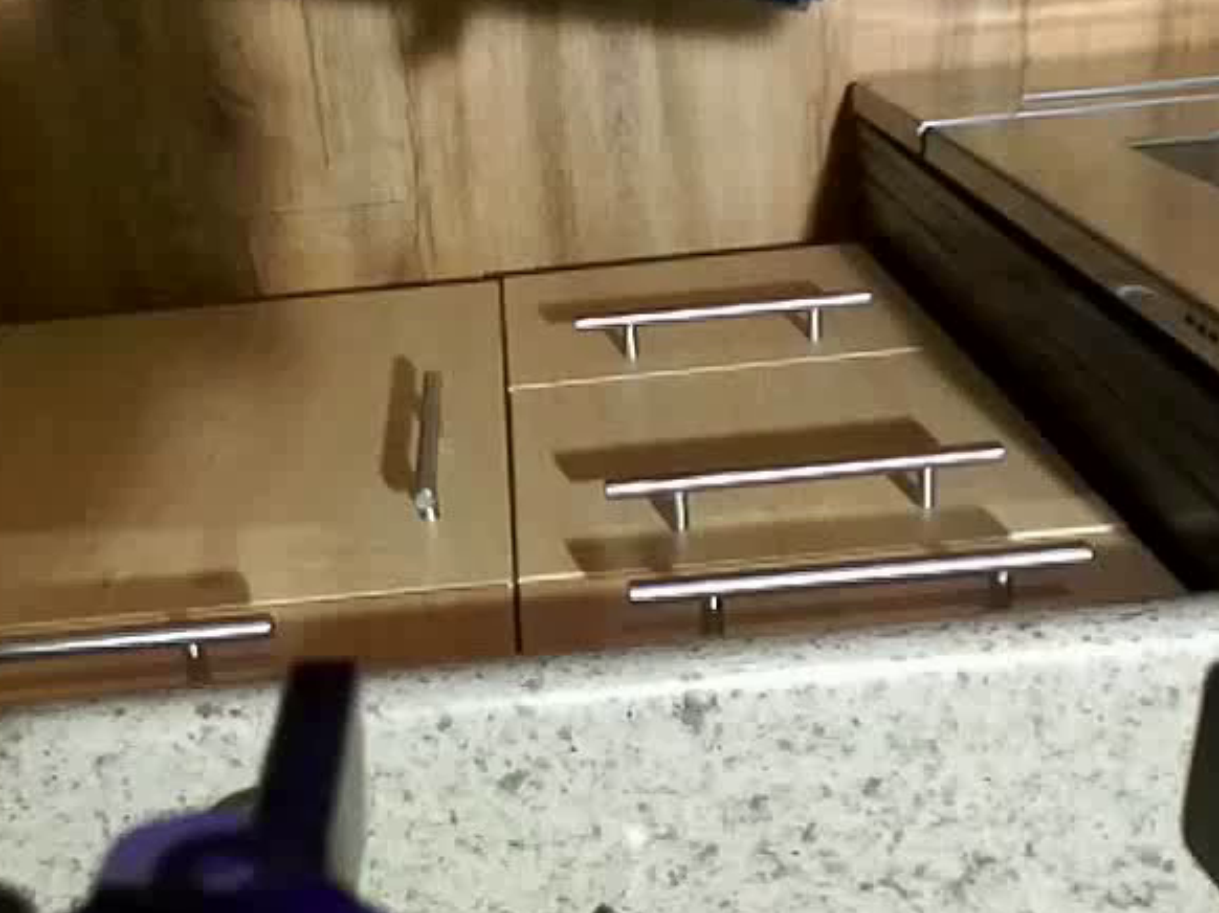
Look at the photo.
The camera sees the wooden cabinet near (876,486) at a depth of 0.800 m.
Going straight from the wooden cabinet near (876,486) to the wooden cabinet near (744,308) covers 0.392 m.
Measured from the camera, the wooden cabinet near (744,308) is 1.164 m away.
